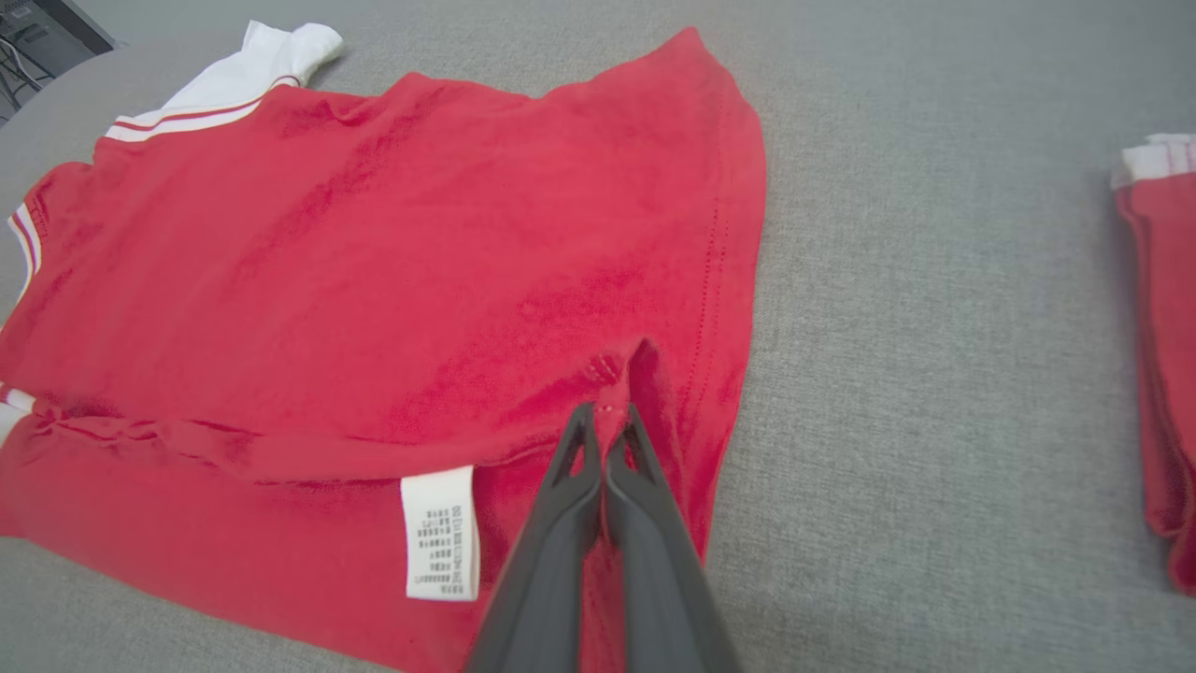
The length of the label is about 3 cm.
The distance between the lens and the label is 12 cm.
